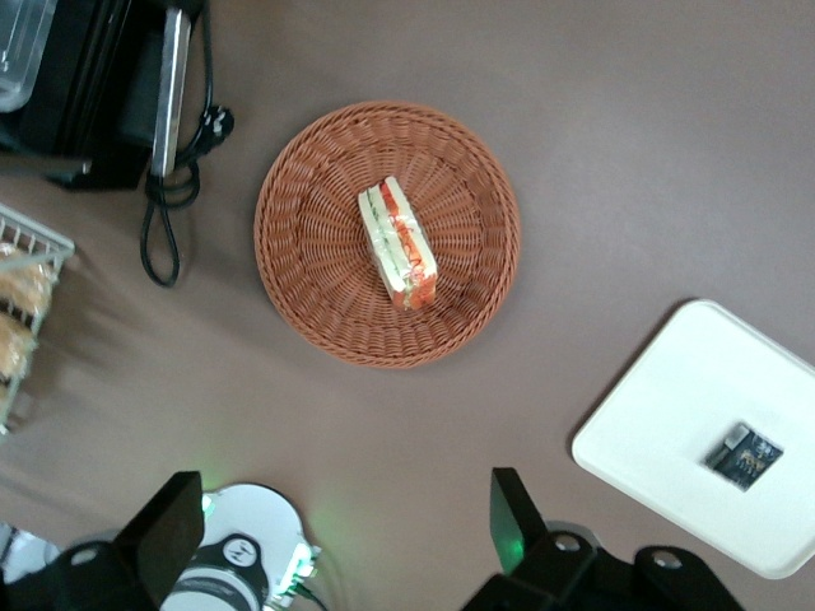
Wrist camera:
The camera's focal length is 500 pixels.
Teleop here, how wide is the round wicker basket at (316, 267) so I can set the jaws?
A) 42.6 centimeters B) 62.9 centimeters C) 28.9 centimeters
C) 28.9 centimeters
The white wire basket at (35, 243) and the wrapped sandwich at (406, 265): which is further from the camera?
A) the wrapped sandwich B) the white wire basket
B) the white wire basket
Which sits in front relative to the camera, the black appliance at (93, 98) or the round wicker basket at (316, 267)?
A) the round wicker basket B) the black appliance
B) the black appliance
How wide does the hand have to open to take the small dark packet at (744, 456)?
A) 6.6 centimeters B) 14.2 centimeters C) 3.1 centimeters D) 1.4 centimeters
A) 6.6 centimeters
